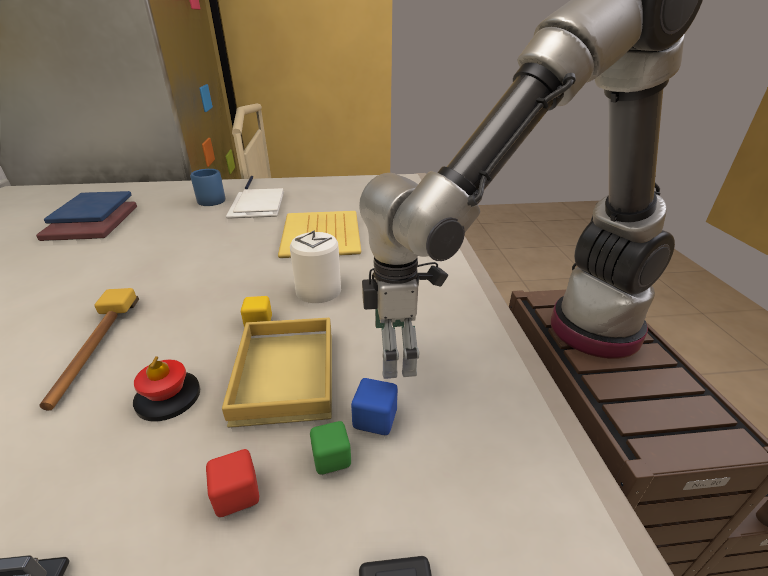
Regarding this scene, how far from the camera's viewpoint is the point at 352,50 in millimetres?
2353

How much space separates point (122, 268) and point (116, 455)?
1.958 ft

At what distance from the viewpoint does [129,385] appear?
2.326 feet

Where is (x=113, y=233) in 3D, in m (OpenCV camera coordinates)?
(-0.790, -0.159, 1.209)

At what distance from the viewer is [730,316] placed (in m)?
2.366

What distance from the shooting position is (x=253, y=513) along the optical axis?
20.72 inches

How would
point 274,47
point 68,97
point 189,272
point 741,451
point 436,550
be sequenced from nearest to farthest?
point 436,550
point 741,451
point 189,272
point 68,97
point 274,47

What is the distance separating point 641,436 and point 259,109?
2.031 m

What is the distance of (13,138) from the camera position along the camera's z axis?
5.199 ft

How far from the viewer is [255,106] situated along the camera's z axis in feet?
6.436

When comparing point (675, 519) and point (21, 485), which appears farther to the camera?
point (675, 519)

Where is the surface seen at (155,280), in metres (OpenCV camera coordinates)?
(-0.549, -0.018, 0.993)

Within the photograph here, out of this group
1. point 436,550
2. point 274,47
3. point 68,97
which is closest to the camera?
point 436,550

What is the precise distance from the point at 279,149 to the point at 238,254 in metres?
1.713

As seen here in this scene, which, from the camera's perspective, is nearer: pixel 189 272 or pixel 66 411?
pixel 66 411

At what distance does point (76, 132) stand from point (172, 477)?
161.4 centimetres

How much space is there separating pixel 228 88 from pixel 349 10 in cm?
78.4

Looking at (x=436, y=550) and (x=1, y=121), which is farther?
(x=1, y=121)

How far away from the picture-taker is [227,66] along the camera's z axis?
2.116 m

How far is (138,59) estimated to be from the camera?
1.490 meters

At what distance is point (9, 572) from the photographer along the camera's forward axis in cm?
41.4

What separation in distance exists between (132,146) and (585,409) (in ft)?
5.941

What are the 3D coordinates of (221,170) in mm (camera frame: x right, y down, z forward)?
(-850, -614, 2164)
